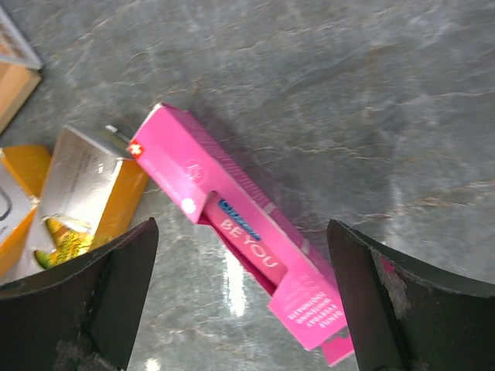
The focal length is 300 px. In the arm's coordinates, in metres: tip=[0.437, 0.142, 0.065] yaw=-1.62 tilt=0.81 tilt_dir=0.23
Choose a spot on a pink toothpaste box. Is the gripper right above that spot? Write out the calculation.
Pink toothpaste box: at (171, 146)
Going straight down, the gripper lands at: (251, 221)
Error right in the image ≈ -0.046 m
Error up in the image ≈ 0.041 m
Image right, in the arm's axes = (cos(yaw), sin(yaw)) = (cos(-1.62), sin(-1.62)) = (-0.049, -0.999)
Image up, in the arm's axes = (-sin(yaw), cos(yaw)) = (0.999, -0.049)
Move = error right × image right + error up × image up = -0.046 × (-0.049, -0.999) + 0.041 × (0.999, -0.049) = (0.043, 0.044) m
Target = tip + move = (0.437, 0.142) + (0.043, 0.044) = (0.480, 0.186) m
Length of the move = √(0.043² + 0.044²) = 0.062 m
Lined up (within 0.02 m)? 0.062 ≥ 0.02, so no
